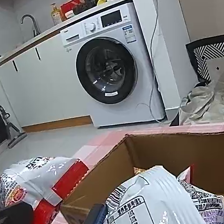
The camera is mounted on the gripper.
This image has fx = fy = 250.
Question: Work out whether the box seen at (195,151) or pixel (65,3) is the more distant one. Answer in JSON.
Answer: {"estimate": "pixel (65,3)"}

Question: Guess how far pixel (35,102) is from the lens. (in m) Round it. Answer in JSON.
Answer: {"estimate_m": 2.7}

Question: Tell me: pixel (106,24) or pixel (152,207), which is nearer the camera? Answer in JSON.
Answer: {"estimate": "pixel (152,207)"}

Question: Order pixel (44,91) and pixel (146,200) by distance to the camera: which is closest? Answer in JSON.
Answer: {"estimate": "pixel (146,200)"}

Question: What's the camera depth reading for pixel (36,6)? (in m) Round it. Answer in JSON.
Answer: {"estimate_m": 2.7}

